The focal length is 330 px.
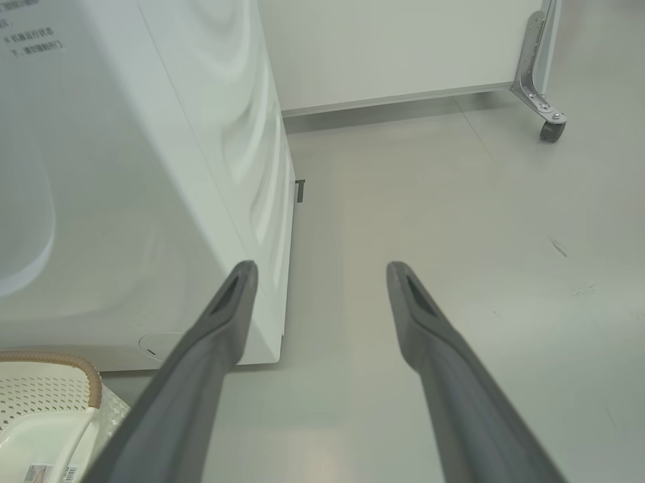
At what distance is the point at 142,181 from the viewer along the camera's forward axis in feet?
0.74

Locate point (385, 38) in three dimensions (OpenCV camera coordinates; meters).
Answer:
(0.152, -0.496, 0.847)

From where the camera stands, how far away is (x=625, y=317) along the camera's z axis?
46.8cm

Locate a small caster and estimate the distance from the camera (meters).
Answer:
(551, 128), 0.795 meters

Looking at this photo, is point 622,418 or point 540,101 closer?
point 622,418

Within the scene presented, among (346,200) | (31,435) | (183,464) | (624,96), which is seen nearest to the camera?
(183,464)

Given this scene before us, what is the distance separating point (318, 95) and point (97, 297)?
31.25 inches

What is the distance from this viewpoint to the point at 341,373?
461mm

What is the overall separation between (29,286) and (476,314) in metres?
0.56

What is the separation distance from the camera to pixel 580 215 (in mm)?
629

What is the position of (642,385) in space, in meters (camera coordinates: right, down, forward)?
(0.398, 0.179, 0.398)

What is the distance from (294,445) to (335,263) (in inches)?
12.52

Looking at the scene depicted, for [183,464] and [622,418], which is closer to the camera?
[183,464]

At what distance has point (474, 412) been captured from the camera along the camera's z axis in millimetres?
61

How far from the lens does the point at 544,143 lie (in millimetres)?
816

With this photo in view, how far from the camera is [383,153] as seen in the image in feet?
2.92

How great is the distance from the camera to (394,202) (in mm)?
730

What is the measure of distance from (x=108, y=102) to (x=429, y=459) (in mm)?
455
